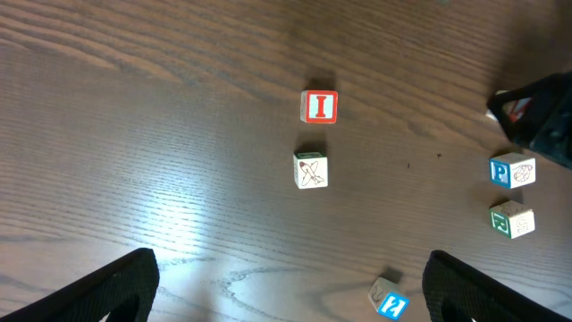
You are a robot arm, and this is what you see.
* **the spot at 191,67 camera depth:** 280 millimeters
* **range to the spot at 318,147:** 313 millimeters
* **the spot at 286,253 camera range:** 336 millimeters
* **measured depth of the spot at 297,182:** 295 millimeters
